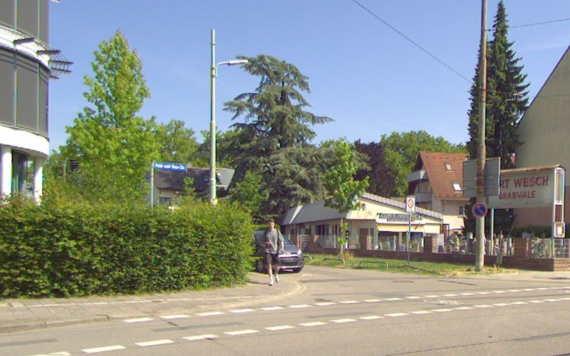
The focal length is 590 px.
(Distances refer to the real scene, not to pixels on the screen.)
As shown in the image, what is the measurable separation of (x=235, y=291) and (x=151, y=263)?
2.02 m

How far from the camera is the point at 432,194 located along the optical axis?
7009cm

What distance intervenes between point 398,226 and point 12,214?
3164 centimetres

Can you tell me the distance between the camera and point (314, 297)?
12.8 metres

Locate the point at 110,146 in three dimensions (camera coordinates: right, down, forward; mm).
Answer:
(-6997, -1163, 24609)

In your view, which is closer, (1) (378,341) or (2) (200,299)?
(1) (378,341)

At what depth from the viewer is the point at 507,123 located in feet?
148

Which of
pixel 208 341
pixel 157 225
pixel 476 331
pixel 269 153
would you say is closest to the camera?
pixel 208 341

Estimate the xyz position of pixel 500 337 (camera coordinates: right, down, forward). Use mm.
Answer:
(3096, 2190, 8102)

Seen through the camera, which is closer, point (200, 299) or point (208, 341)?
point (208, 341)

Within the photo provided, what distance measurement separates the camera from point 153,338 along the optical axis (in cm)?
778

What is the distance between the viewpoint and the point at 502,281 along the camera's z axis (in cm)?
1748

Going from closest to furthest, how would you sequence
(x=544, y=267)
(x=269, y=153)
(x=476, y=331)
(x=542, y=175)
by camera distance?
(x=476, y=331), (x=544, y=267), (x=542, y=175), (x=269, y=153)

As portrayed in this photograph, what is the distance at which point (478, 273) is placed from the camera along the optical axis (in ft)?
68.7

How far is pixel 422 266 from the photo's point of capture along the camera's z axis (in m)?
23.4

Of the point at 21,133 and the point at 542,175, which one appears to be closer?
the point at 21,133

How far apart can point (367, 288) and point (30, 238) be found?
770cm

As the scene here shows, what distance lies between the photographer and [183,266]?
14.2m

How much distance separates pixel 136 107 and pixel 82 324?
17008 millimetres

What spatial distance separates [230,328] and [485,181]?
17.8 m

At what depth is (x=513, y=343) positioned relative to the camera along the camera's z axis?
7682 mm

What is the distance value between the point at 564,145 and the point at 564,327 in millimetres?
37011

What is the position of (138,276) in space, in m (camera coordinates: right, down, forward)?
(-3.31, 2.17, 13.48)
